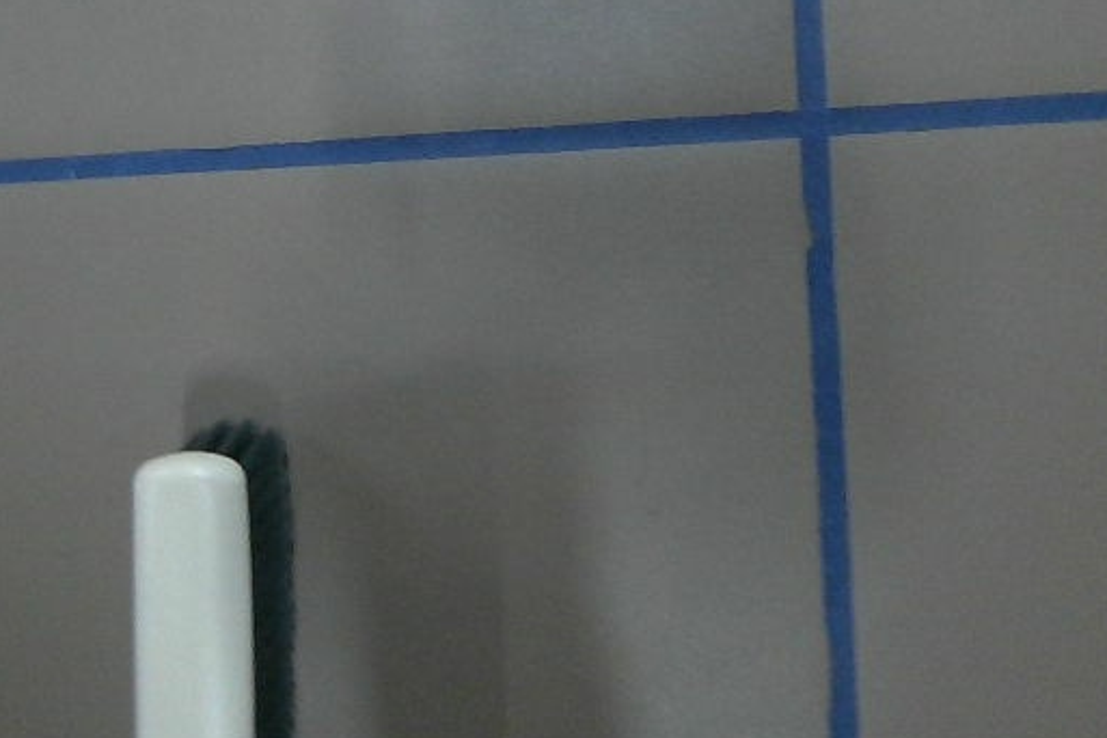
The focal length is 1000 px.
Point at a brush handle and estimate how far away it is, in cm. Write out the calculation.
Position in the image: (193, 568)
Endpoints: (134, 600), (251, 600)
Size in the image = 251 - 134 = 117 px
Physical size: about 3.9 cm
Depth = focal length * physical size / size in the image = 1000 * 3.9 / 117 = 33.3 cm
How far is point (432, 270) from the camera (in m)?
0.380
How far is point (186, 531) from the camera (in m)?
0.331
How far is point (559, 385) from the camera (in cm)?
36.9
